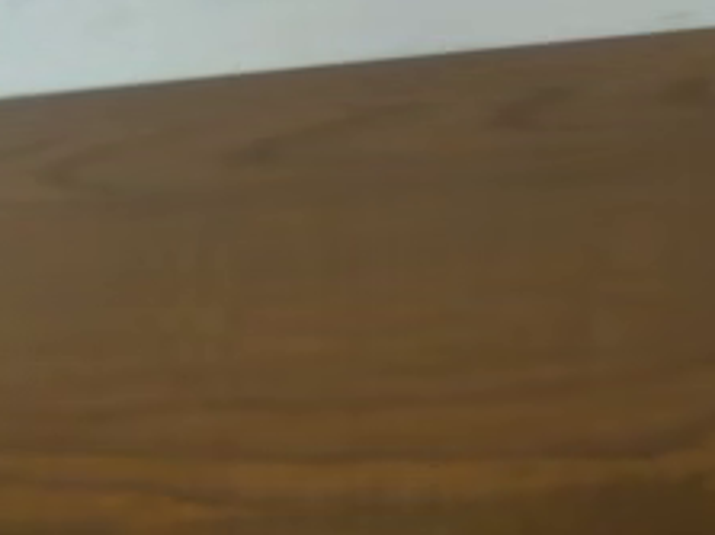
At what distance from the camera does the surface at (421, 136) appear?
Depth: 0.519 m.

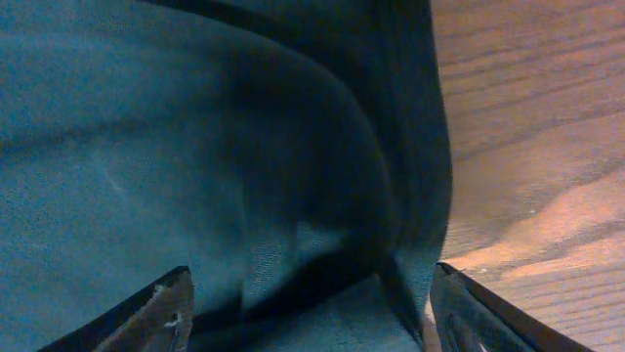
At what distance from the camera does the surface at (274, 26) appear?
Depth: 0.118 m.

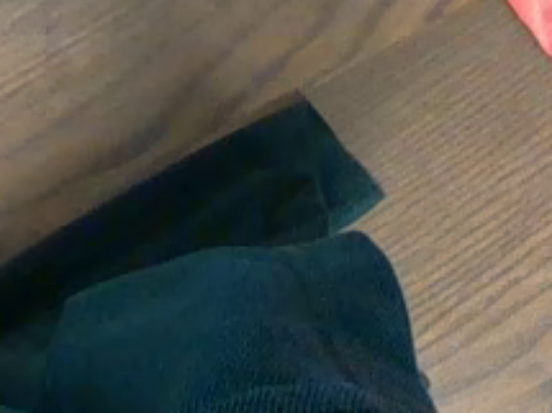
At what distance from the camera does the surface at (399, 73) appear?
Depth: 0.435 m.

